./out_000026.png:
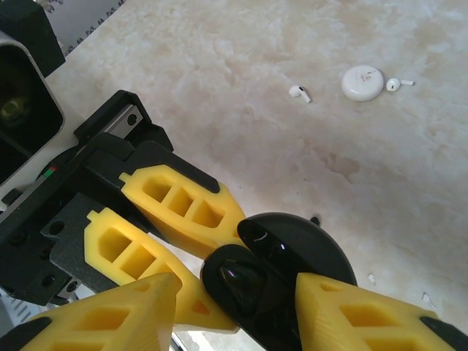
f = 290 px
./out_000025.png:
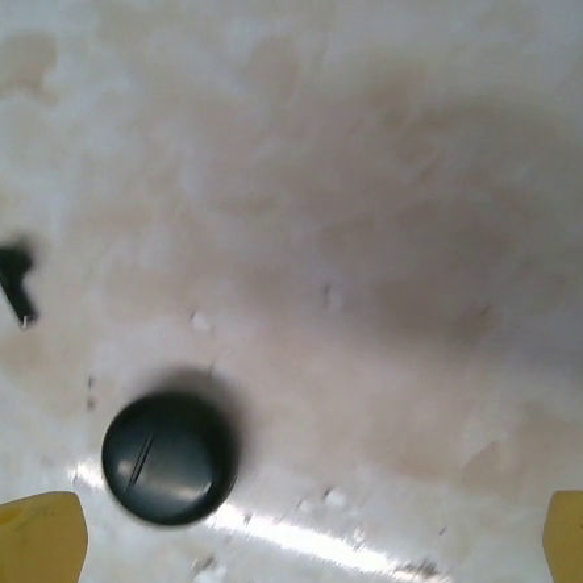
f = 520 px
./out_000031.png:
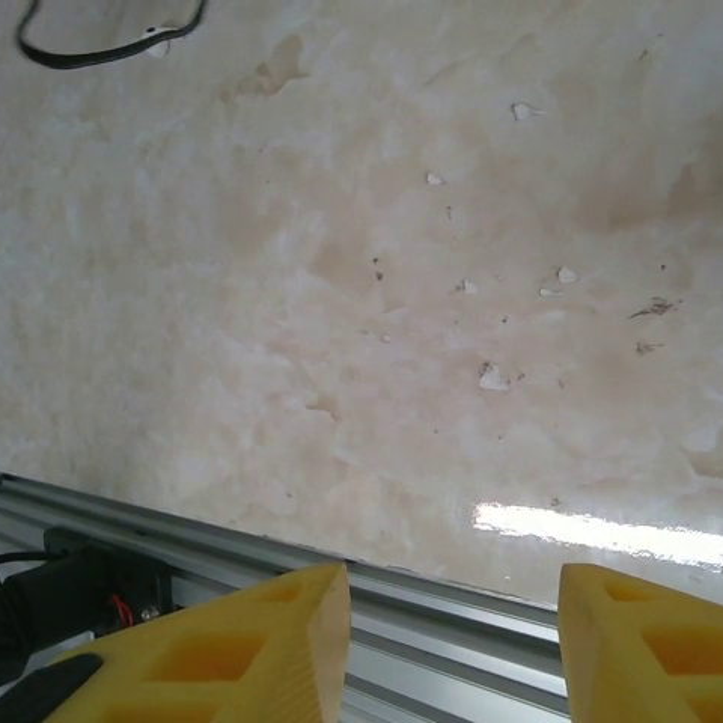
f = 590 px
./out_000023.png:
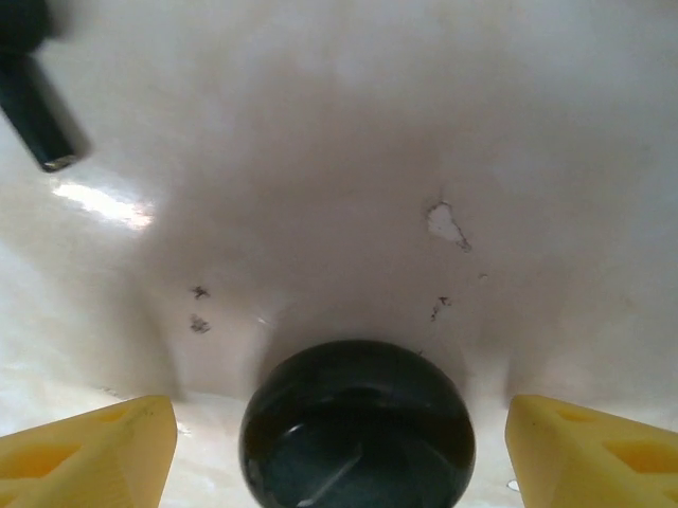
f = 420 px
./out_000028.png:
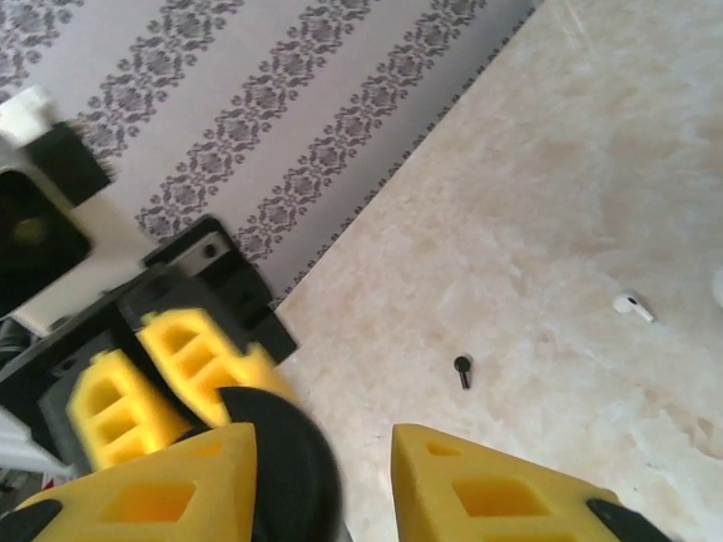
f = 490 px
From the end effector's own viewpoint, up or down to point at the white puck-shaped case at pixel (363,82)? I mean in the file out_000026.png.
up
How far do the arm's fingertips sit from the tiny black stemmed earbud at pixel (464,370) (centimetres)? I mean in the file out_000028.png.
41.1
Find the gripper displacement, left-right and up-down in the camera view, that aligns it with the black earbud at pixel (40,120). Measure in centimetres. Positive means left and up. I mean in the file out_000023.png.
(5.1, 6.3)
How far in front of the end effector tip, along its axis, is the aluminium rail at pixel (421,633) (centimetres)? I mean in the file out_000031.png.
14.7
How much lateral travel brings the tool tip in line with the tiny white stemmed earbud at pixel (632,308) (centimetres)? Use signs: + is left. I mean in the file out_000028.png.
-25.1
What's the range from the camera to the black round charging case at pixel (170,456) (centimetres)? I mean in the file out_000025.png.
18.0
